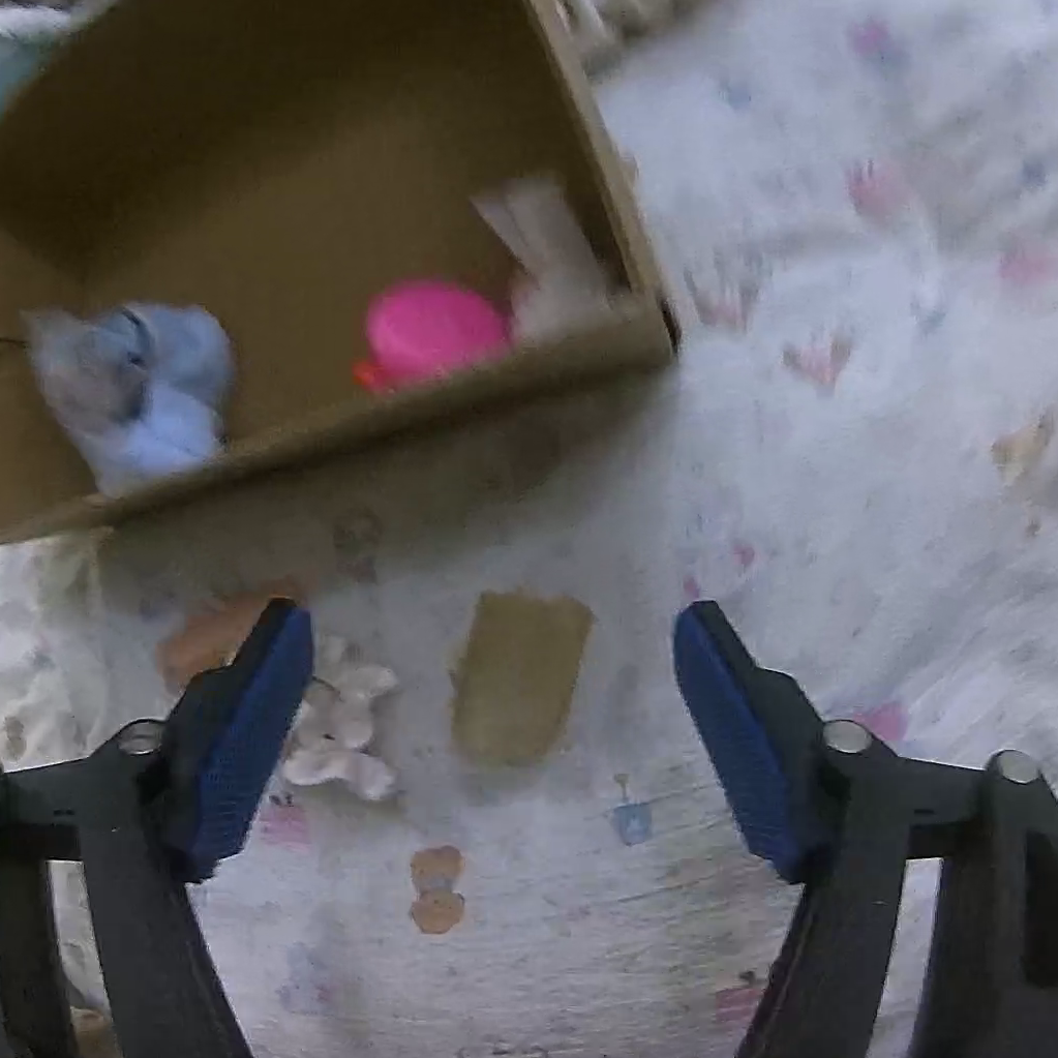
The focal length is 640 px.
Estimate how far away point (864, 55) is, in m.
0.18
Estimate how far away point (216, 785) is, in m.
0.07
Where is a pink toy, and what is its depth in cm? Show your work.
Location: (433, 331)
Edge pixels: (368, 344), (498, 310)
Apparent size = √((498 − 368)² + (344 − 310)²) = 134 px
Physical size ≈ 4.3 cm
Depth = focal length × physical size ÷ apparent size = 640 × 4.3 ÷ 134 = 20.5 cm
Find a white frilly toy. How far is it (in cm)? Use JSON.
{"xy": [340, 729], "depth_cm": 17.5}
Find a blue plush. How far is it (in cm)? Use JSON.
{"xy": [139, 393], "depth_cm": 23.3}
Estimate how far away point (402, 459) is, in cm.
21.7
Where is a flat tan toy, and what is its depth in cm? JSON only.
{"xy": [517, 687], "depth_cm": 16.3}
